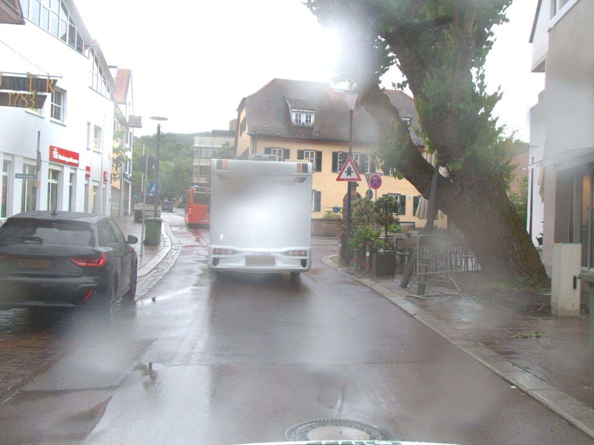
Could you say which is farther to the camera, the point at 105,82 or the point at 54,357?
the point at 105,82

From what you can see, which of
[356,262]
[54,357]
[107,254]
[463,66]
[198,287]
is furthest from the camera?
[356,262]

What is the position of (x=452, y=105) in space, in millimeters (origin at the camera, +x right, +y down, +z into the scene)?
(2640, -1903, 10082)

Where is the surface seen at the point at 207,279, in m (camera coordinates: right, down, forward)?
(-1.85, 1.12, 12.55)

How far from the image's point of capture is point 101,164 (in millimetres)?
41313

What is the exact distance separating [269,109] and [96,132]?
14517 mm

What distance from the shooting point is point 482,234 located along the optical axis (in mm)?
11552

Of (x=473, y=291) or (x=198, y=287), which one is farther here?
(x=198, y=287)

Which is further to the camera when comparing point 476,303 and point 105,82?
point 105,82

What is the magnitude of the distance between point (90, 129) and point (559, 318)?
117ft

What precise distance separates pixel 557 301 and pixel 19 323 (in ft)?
26.4

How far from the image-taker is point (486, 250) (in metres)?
11.6

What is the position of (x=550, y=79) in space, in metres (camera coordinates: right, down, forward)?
(8.04, -4.34, 18.69)

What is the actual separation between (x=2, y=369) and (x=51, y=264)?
5.95 ft

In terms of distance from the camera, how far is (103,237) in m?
7.90

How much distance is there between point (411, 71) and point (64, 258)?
6.66m

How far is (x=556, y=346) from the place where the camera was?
23.6ft

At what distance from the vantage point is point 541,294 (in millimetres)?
10353

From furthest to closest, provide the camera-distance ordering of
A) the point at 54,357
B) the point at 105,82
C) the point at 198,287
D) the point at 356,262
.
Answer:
the point at 105,82
the point at 356,262
the point at 198,287
the point at 54,357

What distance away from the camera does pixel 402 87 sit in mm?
11526

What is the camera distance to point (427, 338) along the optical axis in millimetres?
7611

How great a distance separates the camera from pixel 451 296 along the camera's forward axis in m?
11.2

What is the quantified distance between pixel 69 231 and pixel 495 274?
25.6 feet
